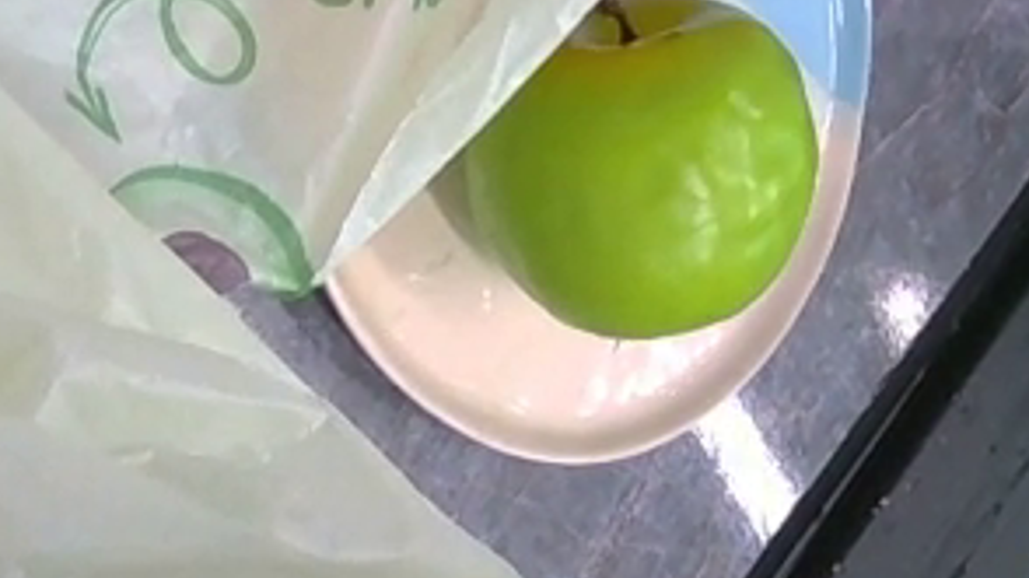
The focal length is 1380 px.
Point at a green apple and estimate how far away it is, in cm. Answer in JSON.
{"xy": [645, 173], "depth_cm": 28.5}
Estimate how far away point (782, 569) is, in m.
0.48
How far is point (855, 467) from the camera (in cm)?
49.4
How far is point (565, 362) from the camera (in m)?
0.37
